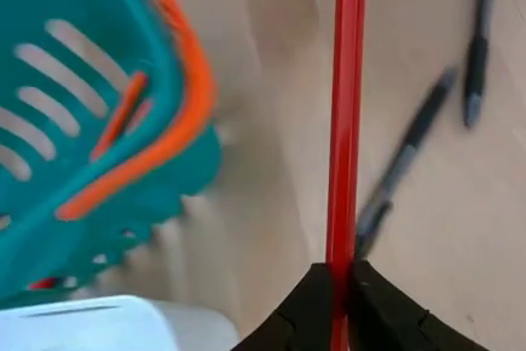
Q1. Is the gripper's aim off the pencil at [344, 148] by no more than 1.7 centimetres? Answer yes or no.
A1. No

